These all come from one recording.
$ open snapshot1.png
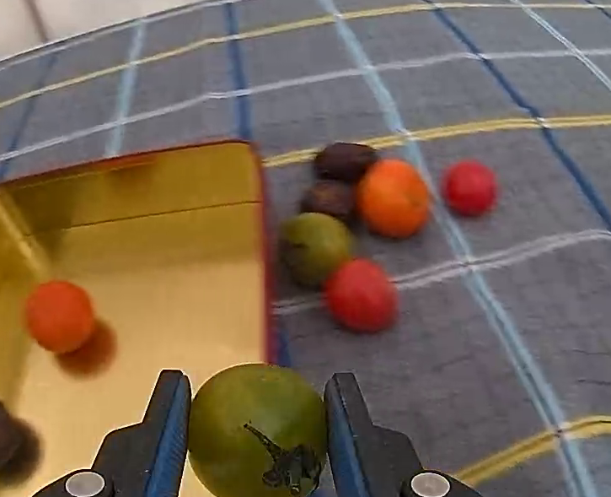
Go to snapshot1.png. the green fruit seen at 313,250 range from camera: 24.9 cm.
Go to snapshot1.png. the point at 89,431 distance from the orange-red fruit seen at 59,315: 6.0 cm.
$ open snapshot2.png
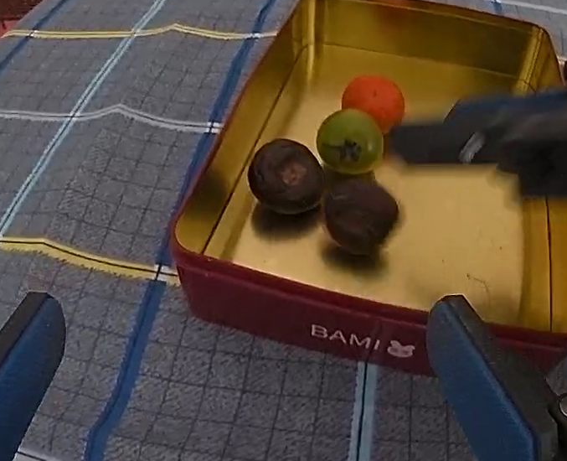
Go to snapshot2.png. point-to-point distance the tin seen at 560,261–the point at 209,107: 23.3 cm.
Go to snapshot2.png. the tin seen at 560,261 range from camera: 22.9 cm.
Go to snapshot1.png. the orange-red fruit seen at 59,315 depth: 23.6 cm.
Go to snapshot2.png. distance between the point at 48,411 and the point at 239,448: 8.5 cm.
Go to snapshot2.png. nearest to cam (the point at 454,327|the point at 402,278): The point at 454,327.
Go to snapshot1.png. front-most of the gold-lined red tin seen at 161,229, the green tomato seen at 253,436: The green tomato.
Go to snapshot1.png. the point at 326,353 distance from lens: 24.1 cm.
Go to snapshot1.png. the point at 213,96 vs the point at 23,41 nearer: The point at 213,96.
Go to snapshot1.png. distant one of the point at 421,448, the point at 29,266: The point at 29,266.
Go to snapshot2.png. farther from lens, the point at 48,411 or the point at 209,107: The point at 209,107.
